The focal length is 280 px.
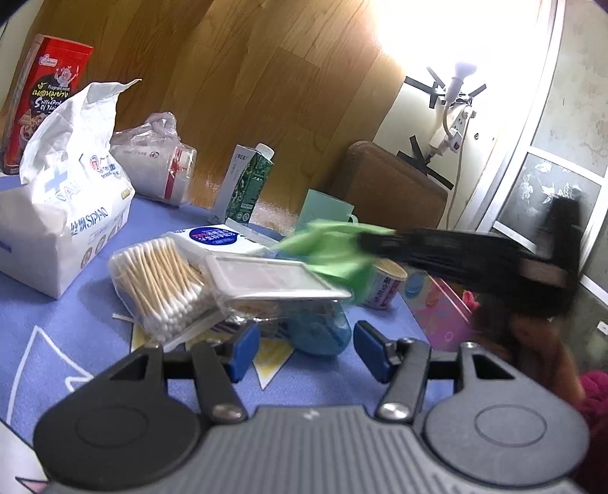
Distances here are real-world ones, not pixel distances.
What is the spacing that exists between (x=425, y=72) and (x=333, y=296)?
607 millimetres

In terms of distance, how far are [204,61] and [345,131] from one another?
30.8cm

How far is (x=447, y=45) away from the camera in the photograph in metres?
0.490

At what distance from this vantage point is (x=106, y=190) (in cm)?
18.5

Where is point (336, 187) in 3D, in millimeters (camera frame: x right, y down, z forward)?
(52, -150, 564)

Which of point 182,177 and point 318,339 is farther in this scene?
point 182,177

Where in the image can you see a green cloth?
[331, 249]

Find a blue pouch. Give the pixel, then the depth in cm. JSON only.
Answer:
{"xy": [323, 334], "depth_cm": 22.4}

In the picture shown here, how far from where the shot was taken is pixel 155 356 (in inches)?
3.27

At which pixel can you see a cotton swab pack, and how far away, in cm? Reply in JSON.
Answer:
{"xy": [160, 281], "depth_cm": 17.3}

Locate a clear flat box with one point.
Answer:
[266,277]

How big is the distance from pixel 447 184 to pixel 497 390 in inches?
30.20

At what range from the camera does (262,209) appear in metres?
0.529

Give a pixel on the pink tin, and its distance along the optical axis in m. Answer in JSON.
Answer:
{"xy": [441, 315], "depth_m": 0.354}

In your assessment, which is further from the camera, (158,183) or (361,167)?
(361,167)

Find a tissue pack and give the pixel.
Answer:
[61, 205]

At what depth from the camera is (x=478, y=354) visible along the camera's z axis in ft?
0.268

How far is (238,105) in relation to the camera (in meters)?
0.431

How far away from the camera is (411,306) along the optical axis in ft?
1.415

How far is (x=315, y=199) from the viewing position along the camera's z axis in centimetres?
43.6

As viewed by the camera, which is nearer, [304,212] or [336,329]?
[336,329]

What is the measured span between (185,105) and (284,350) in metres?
0.426

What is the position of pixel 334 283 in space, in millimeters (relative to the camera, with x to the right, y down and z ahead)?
(20, 19, 240)
